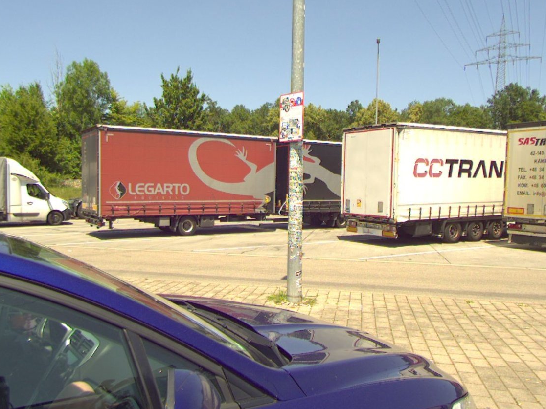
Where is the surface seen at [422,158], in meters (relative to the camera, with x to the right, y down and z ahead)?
(5.08, -1.53, 17.02)

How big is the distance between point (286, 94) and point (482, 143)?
14.5 meters

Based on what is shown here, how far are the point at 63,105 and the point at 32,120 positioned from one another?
4596 mm

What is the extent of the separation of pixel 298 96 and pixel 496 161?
1540 centimetres

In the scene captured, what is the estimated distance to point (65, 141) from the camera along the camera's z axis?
39371 millimetres

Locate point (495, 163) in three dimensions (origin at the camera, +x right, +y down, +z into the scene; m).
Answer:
(8.54, -1.51, 19.46)

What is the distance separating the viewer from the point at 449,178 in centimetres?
1785

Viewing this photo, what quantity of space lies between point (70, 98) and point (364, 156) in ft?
105

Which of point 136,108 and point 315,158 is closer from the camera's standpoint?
point 315,158

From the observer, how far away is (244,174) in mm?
20404

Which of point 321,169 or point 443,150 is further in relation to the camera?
point 321,169

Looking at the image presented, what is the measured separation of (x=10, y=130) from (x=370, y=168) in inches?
1147

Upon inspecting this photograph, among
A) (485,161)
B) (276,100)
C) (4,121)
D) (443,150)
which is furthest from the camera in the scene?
(4,121)

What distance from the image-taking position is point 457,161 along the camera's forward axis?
18.3m

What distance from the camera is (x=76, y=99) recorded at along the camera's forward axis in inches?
1539

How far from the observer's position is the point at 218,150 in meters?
19.7

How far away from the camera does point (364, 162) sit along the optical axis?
17.2m

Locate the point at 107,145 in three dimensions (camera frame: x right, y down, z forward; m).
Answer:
(-5.97, -2.06, 16.94)

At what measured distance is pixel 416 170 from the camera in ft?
55.1

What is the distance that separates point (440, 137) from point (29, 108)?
1202 inches

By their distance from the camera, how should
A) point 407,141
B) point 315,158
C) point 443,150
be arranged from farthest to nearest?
point 315,158, point 443,150, point 407,141

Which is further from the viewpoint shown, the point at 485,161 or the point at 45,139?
the point at 45,139

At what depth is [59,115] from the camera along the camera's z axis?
40407mm
